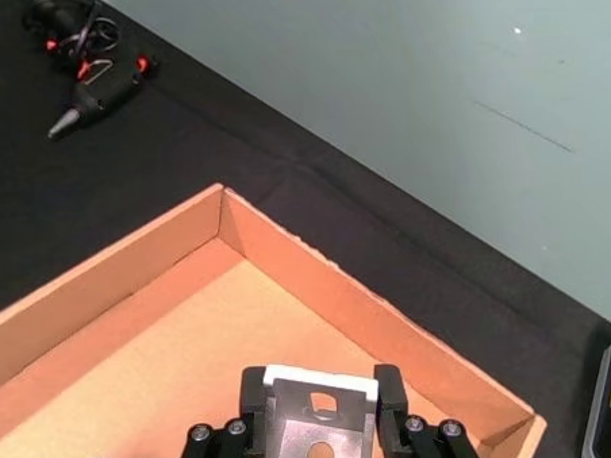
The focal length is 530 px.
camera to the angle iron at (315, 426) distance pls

About 172 mm.

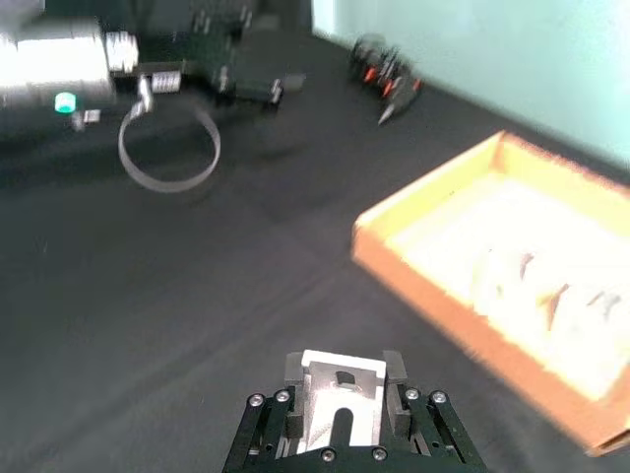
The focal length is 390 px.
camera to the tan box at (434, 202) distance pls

About 358 mm.

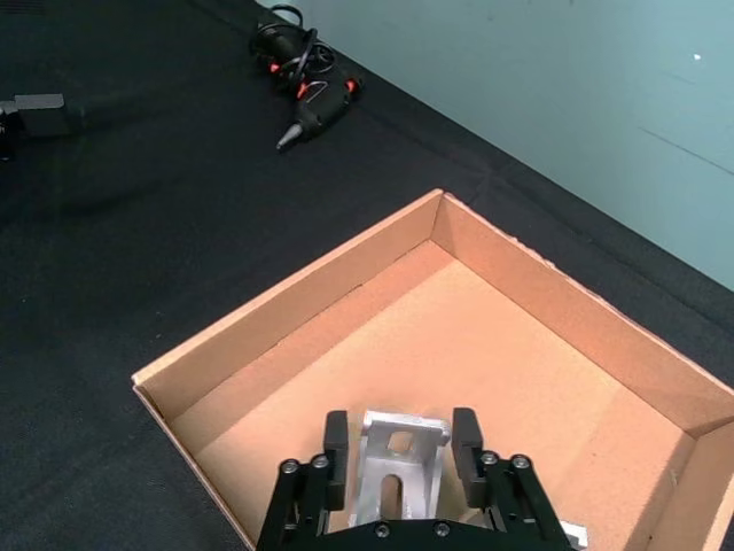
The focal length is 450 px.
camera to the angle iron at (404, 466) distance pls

About 181 mm.

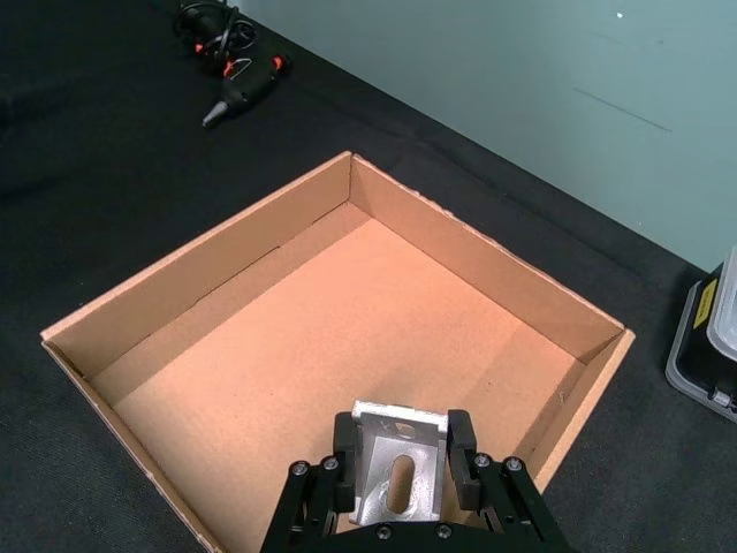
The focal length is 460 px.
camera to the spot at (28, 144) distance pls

About 335 mm.

